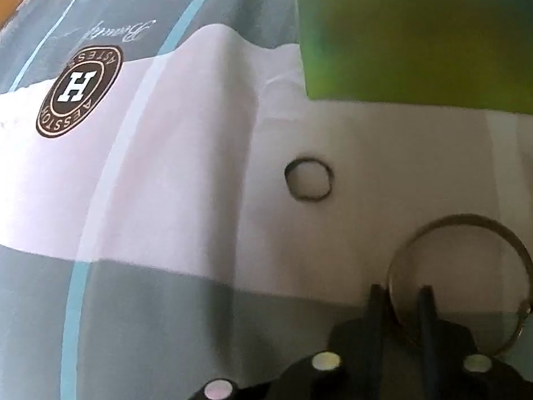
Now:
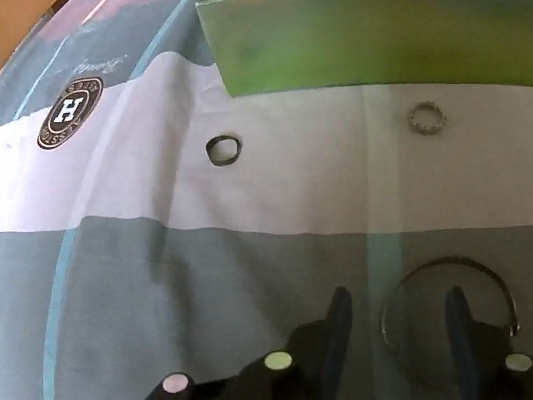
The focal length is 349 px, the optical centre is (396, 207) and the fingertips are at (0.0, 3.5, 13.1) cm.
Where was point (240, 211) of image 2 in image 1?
[340, 276]
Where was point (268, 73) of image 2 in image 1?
[360, 75]
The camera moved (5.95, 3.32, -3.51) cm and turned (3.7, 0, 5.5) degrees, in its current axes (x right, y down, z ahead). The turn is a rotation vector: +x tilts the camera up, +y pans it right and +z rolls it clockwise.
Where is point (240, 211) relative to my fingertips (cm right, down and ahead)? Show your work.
Same point in image 1: (340, 276)
Lens distortion: too large to triangulate
Estimated depth ≈ 16.1 cm
Right of the camera ≈ -7.8 cm
Down from the camera ≈ 0.2 cm
From the fingertips = (right, down, depth) - fingertips = (-7.8, 0.2, 16.1) - (0.0, 3.5, 13.1) = (-7.8, -3.3, 3.0) cm
Between the fingers? no
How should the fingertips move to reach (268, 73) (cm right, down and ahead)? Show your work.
Same point in image 1: (360, 75)
Lens distortion: too large to triangulate
Estimated depth ≈ 18.6 cm
Right of the camera ≈ -7.6 cm
Down from the camera ≈ -7.9 cm
From the fingertips = (right, down, depth) - fingertips = (-7.6, -7.9, 18.6) - (0.0, 3.5, 13.1) = (-7.6, -11.4, 5.5) cm
Between the fingers? no
